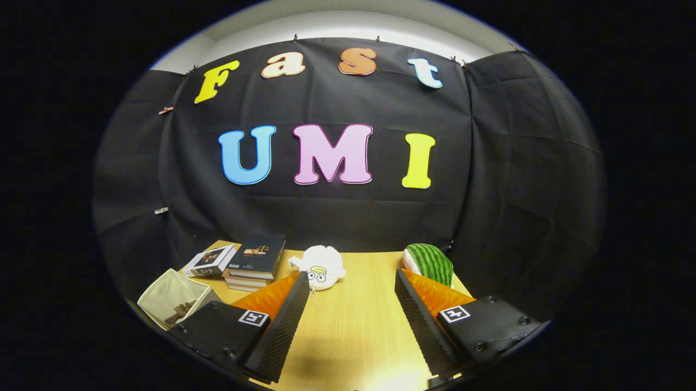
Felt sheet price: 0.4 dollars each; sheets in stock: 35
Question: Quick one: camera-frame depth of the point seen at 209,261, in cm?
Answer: about 46.9 centimeters

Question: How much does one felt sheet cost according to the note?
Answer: One felt sheet costs 0.4 dollars.

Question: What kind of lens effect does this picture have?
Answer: Round fisheye view with black edges

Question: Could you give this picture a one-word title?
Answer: Gripper

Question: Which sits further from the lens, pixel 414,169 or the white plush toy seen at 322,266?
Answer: pixel 414,169

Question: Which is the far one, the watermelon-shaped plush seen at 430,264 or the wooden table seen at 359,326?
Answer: the watermelon-shaped plush

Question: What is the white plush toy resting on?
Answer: The white plush toy is resting on a wooden table.

